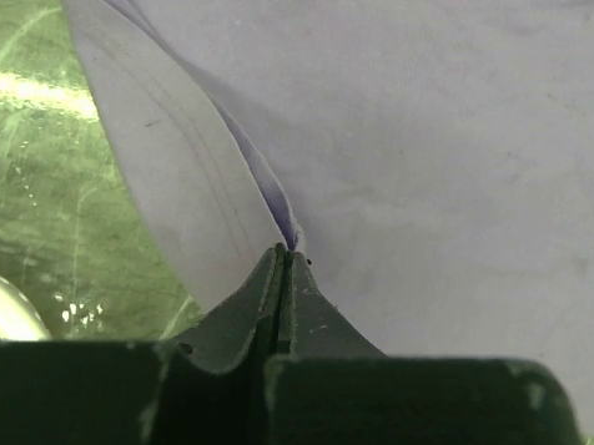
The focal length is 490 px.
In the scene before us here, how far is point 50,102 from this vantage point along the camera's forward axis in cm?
23.6

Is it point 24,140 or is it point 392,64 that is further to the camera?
point 392,64

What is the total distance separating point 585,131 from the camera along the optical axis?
31.2cm

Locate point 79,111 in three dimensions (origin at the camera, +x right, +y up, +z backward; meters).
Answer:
(-0.107, 0.055, -0.239)

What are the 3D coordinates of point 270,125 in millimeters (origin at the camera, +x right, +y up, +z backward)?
(-14, 53, -262)

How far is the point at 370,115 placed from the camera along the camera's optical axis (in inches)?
10.84

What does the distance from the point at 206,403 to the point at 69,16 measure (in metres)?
0.242

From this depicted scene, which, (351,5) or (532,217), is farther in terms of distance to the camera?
(532,217)

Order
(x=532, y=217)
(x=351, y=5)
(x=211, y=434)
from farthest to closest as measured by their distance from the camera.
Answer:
(x=532, y=217) → (x=351, y=5) → (x=211, y=434)

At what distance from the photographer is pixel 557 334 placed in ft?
1.045

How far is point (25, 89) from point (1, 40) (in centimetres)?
2.4

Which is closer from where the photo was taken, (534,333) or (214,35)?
(214,35)

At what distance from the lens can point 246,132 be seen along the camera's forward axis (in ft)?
0.847

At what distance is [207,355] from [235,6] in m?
0.224

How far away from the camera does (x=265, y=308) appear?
99mm

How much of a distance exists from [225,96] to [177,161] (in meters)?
0.043

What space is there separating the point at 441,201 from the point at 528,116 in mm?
81

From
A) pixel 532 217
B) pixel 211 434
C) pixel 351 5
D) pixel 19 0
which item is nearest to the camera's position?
pixel 211 434

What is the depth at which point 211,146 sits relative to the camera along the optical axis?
0.245 meters

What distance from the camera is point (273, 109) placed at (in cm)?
26.2

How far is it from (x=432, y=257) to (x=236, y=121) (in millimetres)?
140

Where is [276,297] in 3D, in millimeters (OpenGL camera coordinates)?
(-4, -16, -108)

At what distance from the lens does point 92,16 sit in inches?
9.14
